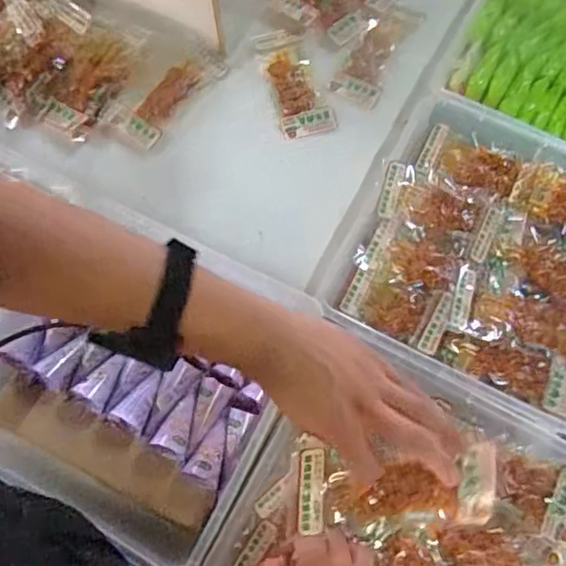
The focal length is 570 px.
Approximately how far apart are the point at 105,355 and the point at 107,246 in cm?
27.8

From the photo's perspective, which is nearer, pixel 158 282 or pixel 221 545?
pixel 158 282

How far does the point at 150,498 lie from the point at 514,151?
0.54 meters

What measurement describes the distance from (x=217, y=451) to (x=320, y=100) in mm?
439

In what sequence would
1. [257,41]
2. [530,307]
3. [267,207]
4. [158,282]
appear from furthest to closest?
1. [257,41]
2. [267,207]
3. [530,307]
4. [158,282]

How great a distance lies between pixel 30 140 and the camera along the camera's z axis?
711 mm

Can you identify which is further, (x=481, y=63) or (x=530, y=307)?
(x=481, y=63)

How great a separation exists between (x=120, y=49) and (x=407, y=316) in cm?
49.6

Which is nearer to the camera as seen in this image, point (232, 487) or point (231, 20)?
point (232, 487)

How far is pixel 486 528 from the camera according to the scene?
517 mm

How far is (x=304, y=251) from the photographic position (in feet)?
2.12

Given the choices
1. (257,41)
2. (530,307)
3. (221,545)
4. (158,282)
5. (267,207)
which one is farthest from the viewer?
(257,41)

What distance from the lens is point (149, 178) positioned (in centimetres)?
69.5

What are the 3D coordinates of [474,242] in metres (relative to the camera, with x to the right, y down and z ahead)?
(0.203, -0.043, 0.611)

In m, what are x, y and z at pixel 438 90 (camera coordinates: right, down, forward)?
(0.186, -0.230, 0.685)

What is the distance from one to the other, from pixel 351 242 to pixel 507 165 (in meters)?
0.20

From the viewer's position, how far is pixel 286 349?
398 mm

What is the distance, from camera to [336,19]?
76.5 centimetres

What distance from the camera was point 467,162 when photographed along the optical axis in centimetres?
65.2

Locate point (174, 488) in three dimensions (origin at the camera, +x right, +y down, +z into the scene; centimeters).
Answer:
(-10.8, 20.5, 57.3)

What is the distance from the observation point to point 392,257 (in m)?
0.61

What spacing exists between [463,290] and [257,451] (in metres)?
0.26

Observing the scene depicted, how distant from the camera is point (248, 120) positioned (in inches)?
28.11
